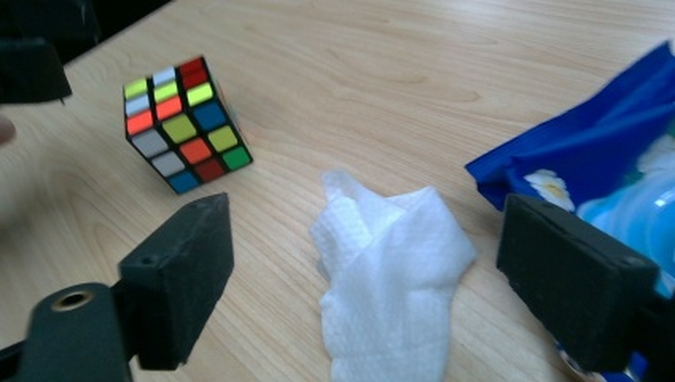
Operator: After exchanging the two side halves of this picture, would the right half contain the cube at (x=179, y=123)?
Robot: yes
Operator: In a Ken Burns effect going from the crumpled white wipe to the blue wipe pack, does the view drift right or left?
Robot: right
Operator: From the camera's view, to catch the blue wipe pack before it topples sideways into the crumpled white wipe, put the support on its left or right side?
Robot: left
